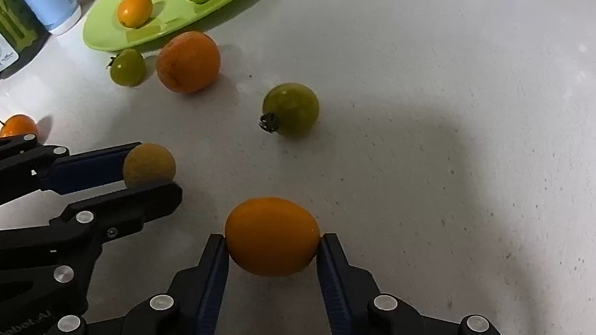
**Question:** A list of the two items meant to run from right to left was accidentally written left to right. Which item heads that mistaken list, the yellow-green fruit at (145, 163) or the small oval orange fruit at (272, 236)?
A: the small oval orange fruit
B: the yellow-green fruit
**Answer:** B

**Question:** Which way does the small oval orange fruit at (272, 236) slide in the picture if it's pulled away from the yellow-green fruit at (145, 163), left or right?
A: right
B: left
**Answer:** A

